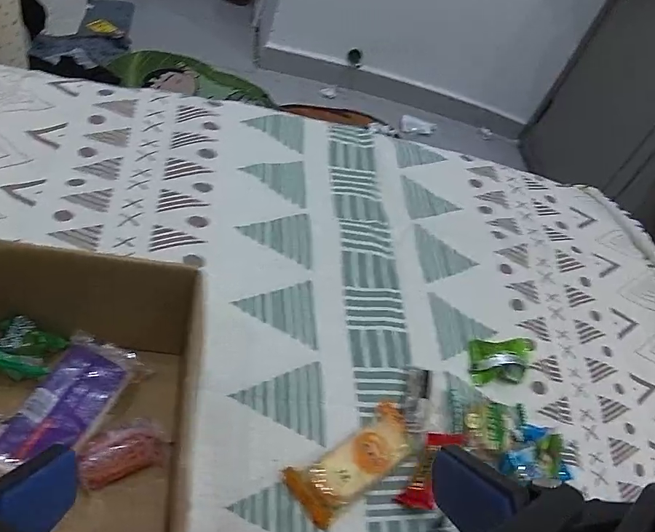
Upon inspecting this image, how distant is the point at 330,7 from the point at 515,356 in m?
1.262

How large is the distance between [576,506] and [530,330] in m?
0.470

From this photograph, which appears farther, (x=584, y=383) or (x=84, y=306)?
(x=584, y=383)

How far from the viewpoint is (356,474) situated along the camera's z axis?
0.347 metres

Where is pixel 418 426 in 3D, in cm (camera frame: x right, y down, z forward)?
(7.2, 12.2, 40.2)

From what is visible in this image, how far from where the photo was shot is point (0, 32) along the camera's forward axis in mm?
705

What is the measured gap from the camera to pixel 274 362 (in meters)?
0.409

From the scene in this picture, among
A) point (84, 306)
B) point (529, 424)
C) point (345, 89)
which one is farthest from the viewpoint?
point (345, 89)

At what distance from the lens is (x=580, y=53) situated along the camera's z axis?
1501mm

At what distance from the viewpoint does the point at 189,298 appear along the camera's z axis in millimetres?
324

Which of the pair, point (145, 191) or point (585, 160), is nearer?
point (145, 191)

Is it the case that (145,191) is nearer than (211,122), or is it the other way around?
(145,191)

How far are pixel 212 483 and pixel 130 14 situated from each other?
1.624 metres

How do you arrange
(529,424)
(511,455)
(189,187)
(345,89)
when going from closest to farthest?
(511,455), (529,424), (189,187), (345,89)

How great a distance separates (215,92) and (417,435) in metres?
1.196

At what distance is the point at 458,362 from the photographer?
0.470 m

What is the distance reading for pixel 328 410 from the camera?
397 mm

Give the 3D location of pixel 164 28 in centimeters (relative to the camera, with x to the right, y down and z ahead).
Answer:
(-48.4, -75.7, 153.5)

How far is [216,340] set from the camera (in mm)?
403

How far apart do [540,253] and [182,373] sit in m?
0.439

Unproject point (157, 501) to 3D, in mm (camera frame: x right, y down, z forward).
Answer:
(-103, 145, 300)

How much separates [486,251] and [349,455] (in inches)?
12.16

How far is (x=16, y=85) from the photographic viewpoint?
0.518m
